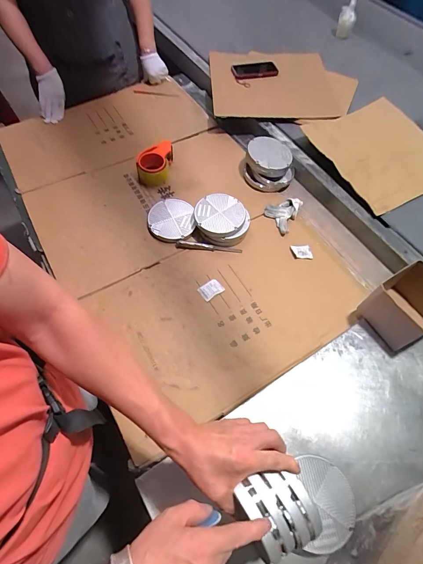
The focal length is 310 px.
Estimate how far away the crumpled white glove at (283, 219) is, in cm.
91.3
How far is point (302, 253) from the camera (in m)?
0.85
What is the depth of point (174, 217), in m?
0.87
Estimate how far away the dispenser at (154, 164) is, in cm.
94.6
